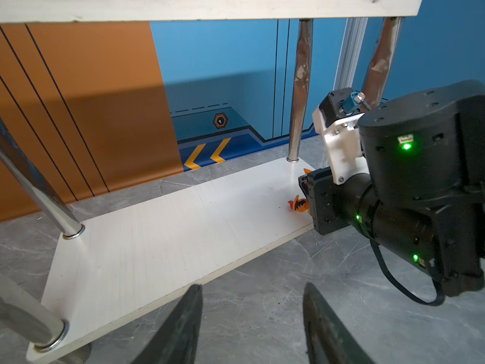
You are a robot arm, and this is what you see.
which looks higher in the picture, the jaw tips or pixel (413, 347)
The jaw tips are higher in the picture.

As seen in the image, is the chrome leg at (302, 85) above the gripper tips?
Yes.

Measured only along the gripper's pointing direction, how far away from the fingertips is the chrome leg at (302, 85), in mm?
Close to 393 mm.

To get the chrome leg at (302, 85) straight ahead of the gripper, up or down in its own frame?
Move the gripper up.

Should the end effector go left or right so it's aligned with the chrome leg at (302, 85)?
For the chrome leg at (302, 85), it's right.

